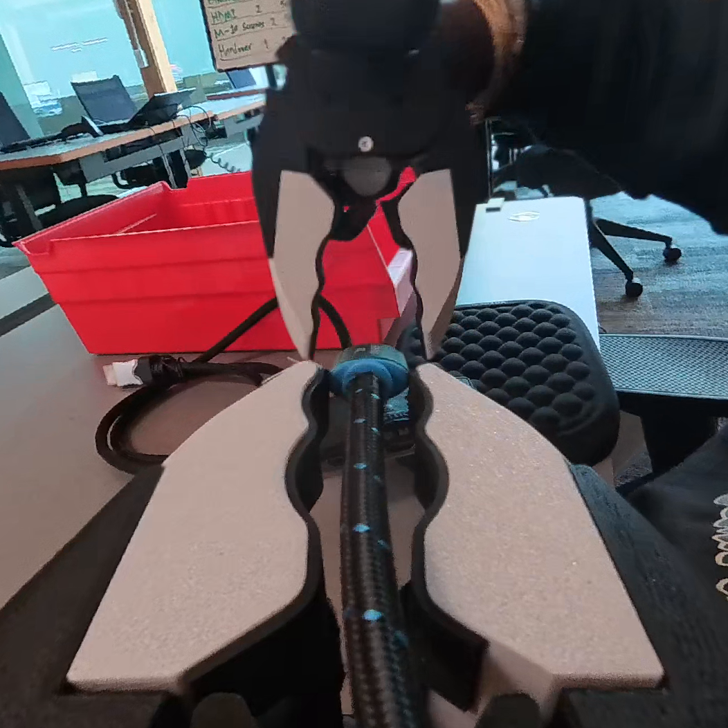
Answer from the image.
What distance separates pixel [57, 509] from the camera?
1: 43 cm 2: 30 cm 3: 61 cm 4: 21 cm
2
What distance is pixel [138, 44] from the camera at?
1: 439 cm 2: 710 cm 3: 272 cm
1
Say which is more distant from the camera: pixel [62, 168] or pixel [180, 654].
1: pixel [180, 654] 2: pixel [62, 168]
2
